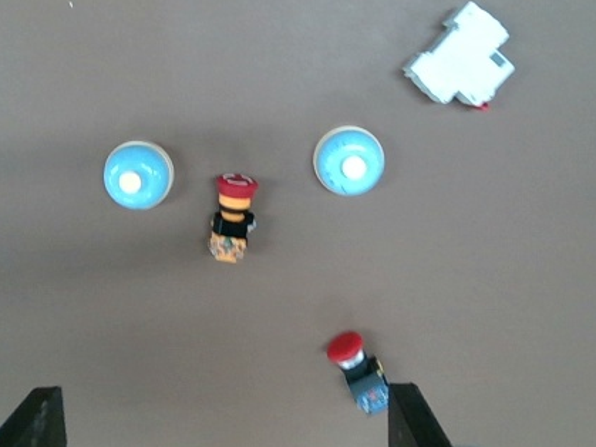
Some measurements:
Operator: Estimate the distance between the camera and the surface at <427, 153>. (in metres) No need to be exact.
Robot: 0.52
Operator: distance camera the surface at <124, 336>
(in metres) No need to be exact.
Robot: 0.56
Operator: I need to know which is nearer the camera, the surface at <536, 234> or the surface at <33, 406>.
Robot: surface at <33, 406>
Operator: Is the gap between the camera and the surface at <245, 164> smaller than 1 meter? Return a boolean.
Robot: true
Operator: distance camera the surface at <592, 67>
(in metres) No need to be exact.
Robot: 0.50
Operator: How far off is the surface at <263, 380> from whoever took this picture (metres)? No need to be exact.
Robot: 0.58
